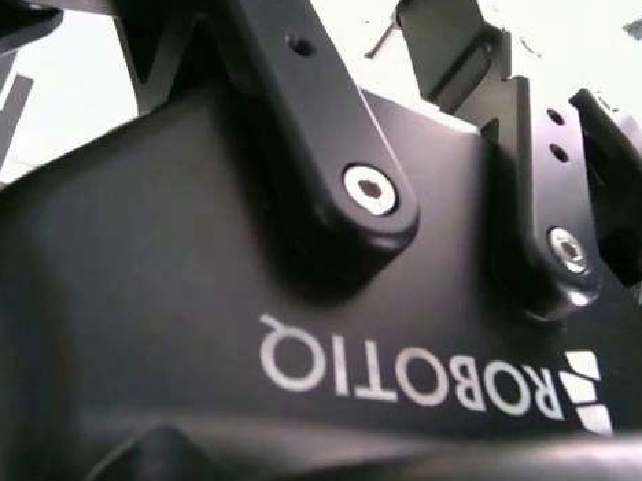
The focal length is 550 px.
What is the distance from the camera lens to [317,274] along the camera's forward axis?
0.07 meters

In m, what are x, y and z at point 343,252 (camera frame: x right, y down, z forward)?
(0.003, 0.002, 0.070)

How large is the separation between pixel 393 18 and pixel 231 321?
0.13 metres

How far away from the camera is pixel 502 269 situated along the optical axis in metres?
0.09

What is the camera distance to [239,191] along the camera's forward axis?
0.07 m

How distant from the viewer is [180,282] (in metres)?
0.06

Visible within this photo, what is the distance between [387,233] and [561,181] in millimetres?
44

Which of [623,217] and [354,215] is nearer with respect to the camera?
[354,215]

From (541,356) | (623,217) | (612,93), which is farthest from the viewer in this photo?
(612,93)

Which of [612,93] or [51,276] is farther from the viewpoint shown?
[612,93]

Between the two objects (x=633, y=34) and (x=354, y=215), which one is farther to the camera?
(x=633, y=34)

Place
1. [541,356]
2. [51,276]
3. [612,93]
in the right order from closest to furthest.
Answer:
[51,276]
[541,356]
[612,93]

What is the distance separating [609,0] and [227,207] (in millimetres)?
140

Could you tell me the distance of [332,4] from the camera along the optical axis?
0.518 ft

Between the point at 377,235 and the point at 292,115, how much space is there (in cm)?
2.1

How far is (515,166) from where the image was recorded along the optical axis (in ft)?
0.31

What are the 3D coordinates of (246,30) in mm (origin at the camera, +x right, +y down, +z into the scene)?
(-12, -33, 86)

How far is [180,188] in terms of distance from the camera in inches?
2.82

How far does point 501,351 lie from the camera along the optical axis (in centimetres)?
8.0

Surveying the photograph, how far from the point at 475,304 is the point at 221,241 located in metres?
0.04

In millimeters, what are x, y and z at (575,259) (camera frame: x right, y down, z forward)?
(41, 3, 85)

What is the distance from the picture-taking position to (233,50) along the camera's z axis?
87 millimetres

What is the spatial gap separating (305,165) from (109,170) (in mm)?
25
